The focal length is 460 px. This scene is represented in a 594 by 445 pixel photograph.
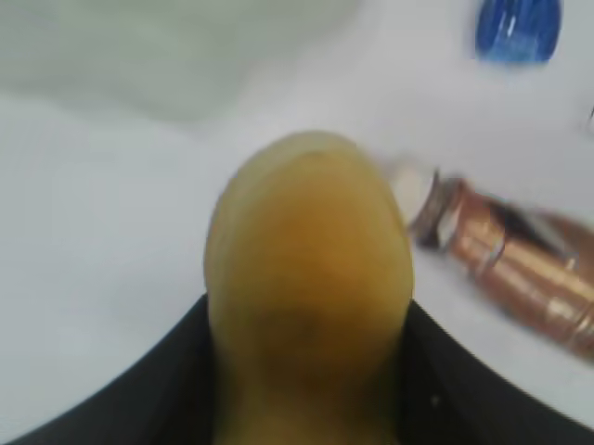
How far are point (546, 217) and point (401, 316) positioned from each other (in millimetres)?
139

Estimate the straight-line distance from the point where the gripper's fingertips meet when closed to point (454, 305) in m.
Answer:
0.157

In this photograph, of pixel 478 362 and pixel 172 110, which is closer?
pixel 478 362

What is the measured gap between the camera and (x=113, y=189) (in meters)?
0.229

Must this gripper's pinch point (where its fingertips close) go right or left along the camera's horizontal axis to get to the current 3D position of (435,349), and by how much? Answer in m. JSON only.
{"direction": "right", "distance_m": 0.025}

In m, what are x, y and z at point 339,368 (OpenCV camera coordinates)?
(0.008, 0.032, 0.091)

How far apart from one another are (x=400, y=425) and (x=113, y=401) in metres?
0.064

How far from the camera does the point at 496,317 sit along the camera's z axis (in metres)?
0.254

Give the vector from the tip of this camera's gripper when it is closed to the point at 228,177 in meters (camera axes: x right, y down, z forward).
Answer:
(-0.037, -0.047, 0.113)

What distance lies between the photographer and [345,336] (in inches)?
3.56

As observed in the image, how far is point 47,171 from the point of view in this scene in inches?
8.86

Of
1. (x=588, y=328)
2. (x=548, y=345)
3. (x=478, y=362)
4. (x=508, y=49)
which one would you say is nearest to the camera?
(x=478, y=362)

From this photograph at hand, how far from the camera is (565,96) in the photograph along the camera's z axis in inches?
9.72

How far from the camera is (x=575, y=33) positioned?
0.244 meters

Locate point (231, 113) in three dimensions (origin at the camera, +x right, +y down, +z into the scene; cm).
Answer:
(-3.3, -4.7, 23.1)

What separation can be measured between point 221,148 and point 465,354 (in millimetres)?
170

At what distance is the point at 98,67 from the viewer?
0.222 meters

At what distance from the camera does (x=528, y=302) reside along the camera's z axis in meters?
0.207

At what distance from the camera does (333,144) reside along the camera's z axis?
23.7 cm

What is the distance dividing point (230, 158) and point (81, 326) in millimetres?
114

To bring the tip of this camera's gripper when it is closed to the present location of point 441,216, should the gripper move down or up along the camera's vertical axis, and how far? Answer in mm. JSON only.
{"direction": "up", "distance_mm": 28}

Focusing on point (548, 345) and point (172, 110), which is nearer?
point (172, 110)

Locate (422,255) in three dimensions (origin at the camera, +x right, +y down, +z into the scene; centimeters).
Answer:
(6.8, 2.6, 24.8)

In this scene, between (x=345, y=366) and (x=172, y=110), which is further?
(x=172, y=110)

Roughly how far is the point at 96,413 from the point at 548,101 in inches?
10.13

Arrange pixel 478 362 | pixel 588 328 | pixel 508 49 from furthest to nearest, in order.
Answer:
1. pixel 508 49
2. pixel 588 328
3. pixel 478 362

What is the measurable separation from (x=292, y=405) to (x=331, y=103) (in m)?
0.172
